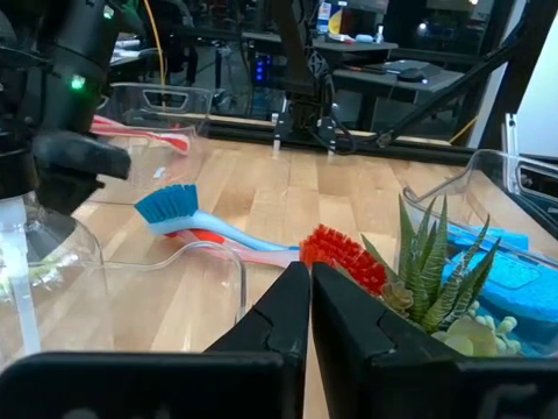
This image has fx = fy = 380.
1. Depth check: is the spot at pixel (167, 199) in front of the spot at pixel (546, 26) from the camera's point of view? Return a boolean.
True
2. Looking at this photo, what's the depth of the spot at pixel (35, 129)? Use meters.
Roughly 0.284 m
3. For the spot at pixel (84, 318) and the spot at pixel (28, 238), which is farther from the camera?
The spot at pixel (84, 318)
